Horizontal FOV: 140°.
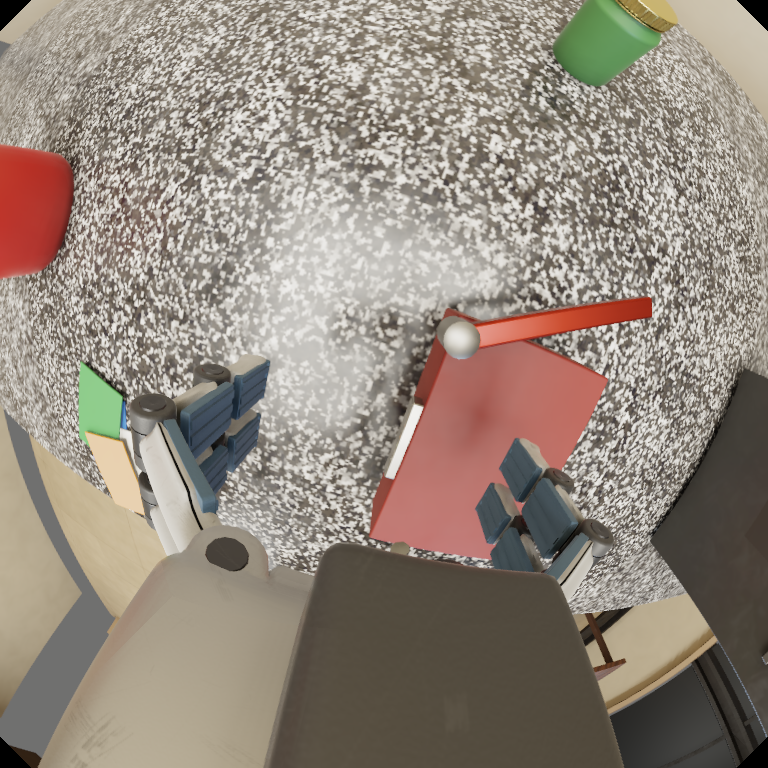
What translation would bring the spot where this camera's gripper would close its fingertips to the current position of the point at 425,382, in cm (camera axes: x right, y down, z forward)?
(2.9, -2.9, 6.3)

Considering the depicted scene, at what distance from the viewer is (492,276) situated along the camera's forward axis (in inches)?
9.17

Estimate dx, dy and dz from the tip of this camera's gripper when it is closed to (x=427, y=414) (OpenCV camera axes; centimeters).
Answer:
(2.7, -1.0, 4.4)

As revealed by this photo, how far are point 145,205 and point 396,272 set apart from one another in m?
0.265

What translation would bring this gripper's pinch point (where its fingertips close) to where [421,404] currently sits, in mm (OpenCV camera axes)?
(24, -16, 47)

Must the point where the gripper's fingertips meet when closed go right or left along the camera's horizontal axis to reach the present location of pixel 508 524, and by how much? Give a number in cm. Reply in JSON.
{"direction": "right", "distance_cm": 5.8}

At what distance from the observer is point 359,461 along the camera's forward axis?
0.291 meters

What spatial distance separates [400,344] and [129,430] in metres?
0.342

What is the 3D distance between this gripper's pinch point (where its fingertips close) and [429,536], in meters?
0.126

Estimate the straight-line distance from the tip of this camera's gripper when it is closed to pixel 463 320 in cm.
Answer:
7.6

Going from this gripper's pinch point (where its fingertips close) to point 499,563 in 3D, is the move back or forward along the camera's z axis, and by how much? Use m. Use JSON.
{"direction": "back", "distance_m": 0.033}

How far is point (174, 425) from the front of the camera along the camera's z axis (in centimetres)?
7.0

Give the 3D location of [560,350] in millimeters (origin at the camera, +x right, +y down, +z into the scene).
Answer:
(158, -30, 250)

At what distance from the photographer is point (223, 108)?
0.603 ft

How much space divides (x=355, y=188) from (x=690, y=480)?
0.581 metres

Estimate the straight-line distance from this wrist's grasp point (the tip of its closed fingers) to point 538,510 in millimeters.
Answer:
77

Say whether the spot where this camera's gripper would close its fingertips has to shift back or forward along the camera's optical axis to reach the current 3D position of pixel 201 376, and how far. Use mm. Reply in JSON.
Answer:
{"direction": "back", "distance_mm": 49}

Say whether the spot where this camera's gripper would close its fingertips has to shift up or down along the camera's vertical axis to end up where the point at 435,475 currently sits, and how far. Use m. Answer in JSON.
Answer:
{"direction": "down", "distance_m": 0.034}

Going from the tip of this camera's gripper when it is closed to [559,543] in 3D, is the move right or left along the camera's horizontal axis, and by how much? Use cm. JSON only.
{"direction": "right", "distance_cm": 6.2}

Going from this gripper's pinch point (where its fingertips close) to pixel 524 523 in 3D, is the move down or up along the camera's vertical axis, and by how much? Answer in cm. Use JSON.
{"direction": "down", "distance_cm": 3.4}
